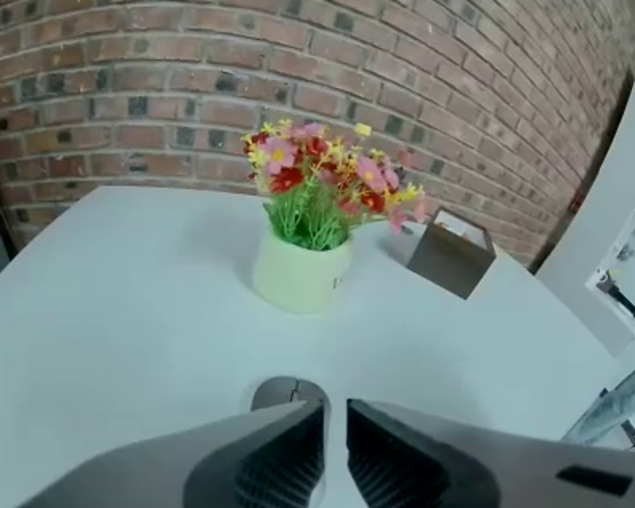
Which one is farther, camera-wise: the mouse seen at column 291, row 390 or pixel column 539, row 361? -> pixel column 539, row 361
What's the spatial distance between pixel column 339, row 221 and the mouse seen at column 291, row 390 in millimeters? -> 162
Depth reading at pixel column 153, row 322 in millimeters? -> 214
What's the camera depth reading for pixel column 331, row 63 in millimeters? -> 448
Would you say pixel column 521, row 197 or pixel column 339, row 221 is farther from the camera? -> pixel column 521, row 197
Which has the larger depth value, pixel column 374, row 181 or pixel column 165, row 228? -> pixel column 165, row 228
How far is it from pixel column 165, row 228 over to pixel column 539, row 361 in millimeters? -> 654
